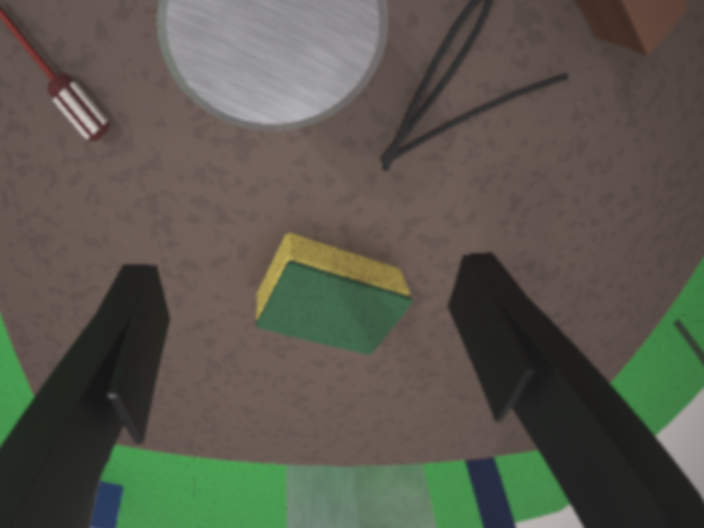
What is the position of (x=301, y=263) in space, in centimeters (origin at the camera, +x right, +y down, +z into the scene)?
(-3.2, -0.1, 26.5)

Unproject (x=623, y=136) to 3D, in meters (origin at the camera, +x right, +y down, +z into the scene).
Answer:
(0.222, -0.095, 0.283)

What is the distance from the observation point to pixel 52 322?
308 mm

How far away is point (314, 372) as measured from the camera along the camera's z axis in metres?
0.39

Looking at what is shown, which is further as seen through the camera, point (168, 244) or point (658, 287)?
point (658, 287)

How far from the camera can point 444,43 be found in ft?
0.72

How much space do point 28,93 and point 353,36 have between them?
21.7 centimetres

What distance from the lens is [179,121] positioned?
8.91 inches

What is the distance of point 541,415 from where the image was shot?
91 millimetres

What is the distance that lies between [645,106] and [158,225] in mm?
386

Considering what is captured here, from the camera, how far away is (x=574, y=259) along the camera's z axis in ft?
1.16

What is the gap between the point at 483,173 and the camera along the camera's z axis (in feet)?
0.93

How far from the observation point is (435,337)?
1.255 feet

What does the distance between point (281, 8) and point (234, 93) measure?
0.03 m

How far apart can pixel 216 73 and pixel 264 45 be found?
0.058ft
